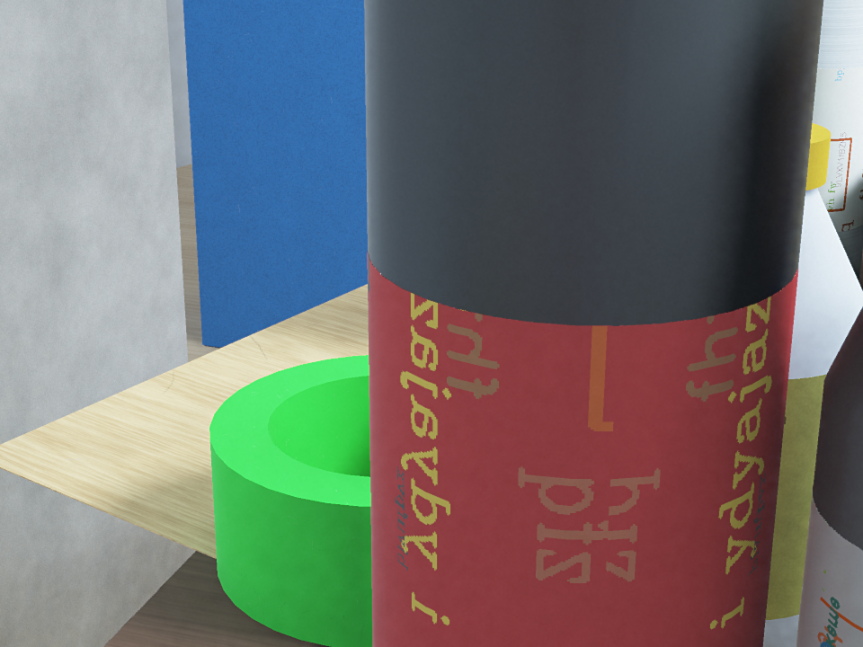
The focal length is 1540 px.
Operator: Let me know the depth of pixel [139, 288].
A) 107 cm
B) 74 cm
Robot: A
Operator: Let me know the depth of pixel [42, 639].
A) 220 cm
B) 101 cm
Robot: B
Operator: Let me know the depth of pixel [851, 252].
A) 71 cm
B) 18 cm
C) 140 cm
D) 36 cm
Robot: A
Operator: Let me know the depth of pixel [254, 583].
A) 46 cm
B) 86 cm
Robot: A
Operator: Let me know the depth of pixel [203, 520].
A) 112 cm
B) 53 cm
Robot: B
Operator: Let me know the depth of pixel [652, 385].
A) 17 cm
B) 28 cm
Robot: B
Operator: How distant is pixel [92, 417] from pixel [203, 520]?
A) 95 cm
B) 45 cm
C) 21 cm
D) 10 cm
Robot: D
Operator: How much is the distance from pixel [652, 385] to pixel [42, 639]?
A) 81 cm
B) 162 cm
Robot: A
